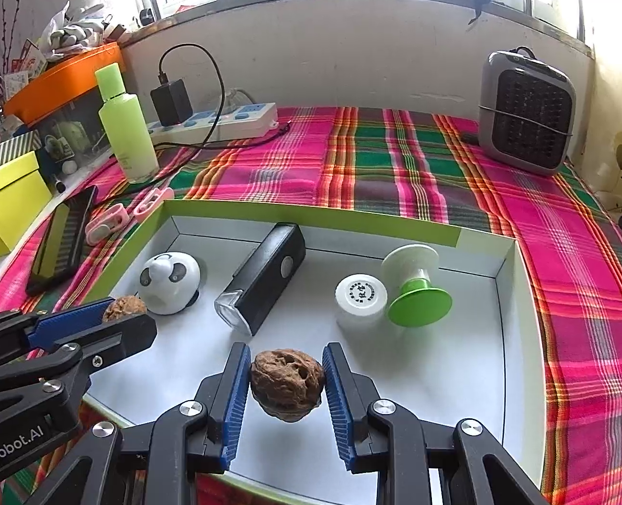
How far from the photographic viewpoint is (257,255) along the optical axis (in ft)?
0.52

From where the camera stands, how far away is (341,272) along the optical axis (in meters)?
0.18

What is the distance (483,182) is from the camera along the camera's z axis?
0.25 meters

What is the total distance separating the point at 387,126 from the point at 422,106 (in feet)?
0.57

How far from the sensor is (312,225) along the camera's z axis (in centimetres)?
18.1

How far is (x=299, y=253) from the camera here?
180mm

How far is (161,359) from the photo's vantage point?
0.474 ft

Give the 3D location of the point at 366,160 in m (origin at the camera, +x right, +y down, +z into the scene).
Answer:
(0.057, -0.093, 0.286)

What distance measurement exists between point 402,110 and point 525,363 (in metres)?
0.40

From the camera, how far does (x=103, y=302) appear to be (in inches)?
5.26

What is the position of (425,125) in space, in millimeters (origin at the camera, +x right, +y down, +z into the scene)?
(161, -177, 359)

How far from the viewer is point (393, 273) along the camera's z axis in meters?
0.15

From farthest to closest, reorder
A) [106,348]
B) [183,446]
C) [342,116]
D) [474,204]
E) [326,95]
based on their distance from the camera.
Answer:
[326,95] → [342,116] → [474,204] → [106,348] → [183,446]

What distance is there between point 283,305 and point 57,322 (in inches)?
5.05

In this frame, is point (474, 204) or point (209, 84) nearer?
point (474, 204)

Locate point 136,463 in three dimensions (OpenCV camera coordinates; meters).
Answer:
(-0.045, 0.054, 0.052)

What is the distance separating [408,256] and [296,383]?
0.277 ft

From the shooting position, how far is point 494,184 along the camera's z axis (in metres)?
0.25

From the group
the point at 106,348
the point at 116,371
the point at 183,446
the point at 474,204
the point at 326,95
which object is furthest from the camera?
the point at 326,95

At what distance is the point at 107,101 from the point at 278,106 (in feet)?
1.07

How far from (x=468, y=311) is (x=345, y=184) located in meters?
0.14

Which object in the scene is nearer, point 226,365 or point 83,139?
point 226,365

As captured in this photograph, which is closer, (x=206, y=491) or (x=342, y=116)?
(x=206, y=491)
